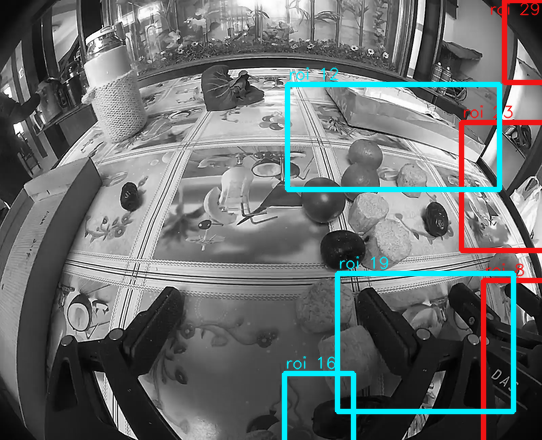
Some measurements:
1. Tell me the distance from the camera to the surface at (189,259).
Estimated at 128 mm.
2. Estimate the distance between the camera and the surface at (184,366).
That's 88 mm.
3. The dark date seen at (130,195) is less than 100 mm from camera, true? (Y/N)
N
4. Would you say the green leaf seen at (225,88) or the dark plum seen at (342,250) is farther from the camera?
Looks like the green leaf.
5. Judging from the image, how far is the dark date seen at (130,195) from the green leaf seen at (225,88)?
Somewhere around 224 mm.
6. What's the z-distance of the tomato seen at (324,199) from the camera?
Roughly 129 mm.
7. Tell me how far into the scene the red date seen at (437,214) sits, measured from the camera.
Somewhere near 130 mm.
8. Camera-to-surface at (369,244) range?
Around 115 mm.
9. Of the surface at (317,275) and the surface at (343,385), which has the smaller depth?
The surface at (343,385) is closer to the camera.
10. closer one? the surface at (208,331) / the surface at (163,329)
It's the surface at (163,329).
